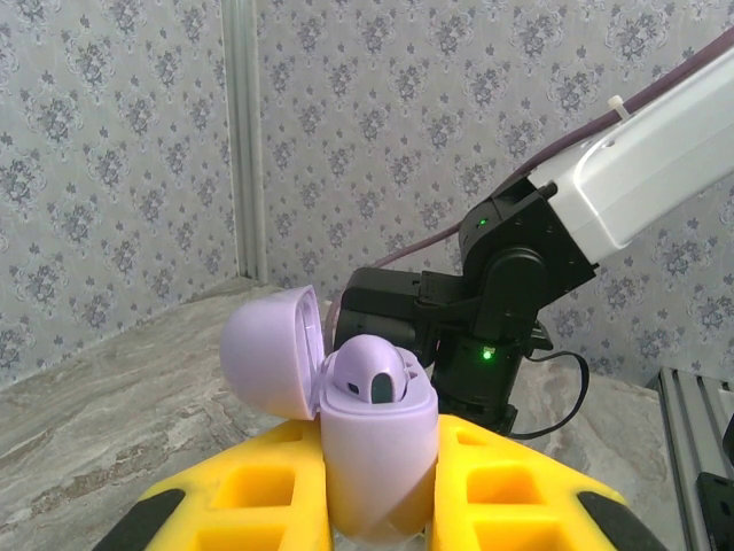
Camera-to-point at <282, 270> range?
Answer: 91.9 cm.
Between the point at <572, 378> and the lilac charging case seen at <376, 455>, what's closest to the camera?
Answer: The lilac charging case seen at <376, 455>.
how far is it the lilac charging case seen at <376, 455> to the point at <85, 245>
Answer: 66.8 cm.
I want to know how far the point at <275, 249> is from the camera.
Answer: 91.0 cm.
